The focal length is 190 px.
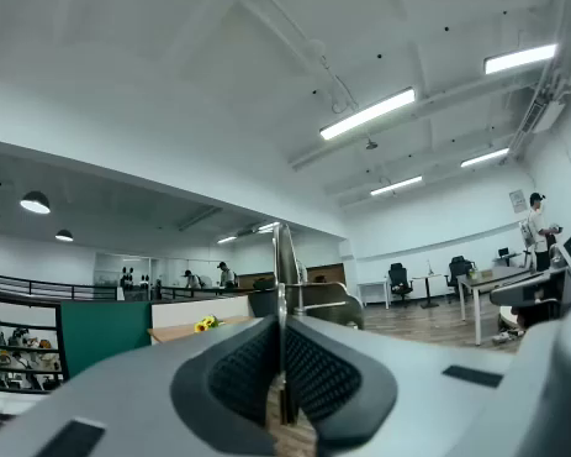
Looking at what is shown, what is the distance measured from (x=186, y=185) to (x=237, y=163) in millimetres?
964

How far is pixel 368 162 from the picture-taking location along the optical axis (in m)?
3.914

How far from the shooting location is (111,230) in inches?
162.29

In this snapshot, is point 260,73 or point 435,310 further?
point 435,310

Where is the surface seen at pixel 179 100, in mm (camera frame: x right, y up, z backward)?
(-1411, 1728, -1972)

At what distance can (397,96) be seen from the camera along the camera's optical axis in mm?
1608

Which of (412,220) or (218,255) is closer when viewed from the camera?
(412,220)

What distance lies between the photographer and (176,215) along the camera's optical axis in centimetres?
544.8

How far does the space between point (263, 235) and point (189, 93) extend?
14.485ft

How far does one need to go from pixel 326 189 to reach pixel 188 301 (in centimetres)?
436.0

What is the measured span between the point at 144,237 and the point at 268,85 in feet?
17.800

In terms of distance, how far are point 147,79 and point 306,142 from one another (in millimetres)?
2826

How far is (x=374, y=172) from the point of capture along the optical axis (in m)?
4.270

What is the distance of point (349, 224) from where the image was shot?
18.557 ft

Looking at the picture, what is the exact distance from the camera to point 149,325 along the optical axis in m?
1.245

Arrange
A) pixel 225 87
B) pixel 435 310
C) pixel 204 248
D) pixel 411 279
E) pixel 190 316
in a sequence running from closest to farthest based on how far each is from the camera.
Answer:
pixel 190 316 → pixel 225 87 → pixel 435 310 → pixel 411 279 → pixel 204 248

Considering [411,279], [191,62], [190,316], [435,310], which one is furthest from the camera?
[411,279]

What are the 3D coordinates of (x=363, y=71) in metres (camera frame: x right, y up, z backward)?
(1.100, 2.144, -1.996)

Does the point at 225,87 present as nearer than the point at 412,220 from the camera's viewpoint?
Yes

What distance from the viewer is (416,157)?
3.702 metres

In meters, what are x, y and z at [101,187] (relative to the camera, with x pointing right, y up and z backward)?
(-4.711, 1.044, -3.466)

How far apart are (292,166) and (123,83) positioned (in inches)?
127.17

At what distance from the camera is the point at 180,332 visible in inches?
47.67
